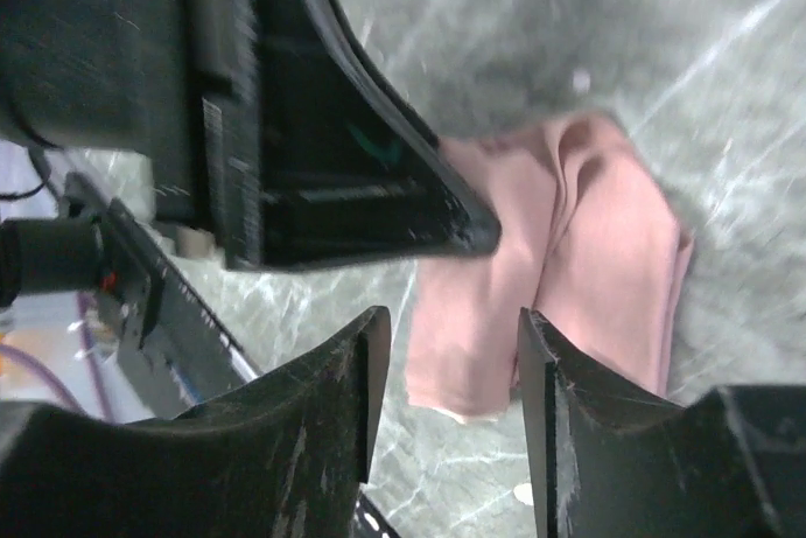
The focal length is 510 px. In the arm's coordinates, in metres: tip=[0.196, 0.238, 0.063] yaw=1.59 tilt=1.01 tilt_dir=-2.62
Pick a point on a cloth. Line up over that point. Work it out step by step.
Cloth: at (587, 263)
Spot straight below the gripper: (538, 302)
Gap right in the image ≈ 0.018 m
Gap up in the image ≈ 0.015 m
Image right, in the arm's axes = (cos(yaw), sin(yaw)) = (cos(1.59), sin(1.59)) = (-0.019, 1.000)
Image up, in the arm's axes = (-sin(yaw), cos(yaw)) = (-1.000, -0.019)
Move = gap right × image right + gap up × image up = 0.018 × (-0.019, 1.000) + 0.015 × (-1.000, -0.019) = (-0.015, 0.018) m
Goal = tip + move = (0.196, 0.238) + (-0.015, 0.018) = (0.181, 0.256) m
Distance to move = √((-0.015)² + 0.018²) = 0.023 m
Lined up before moving (within 0.02 m)? 0.023 ≥ 0.02, so no
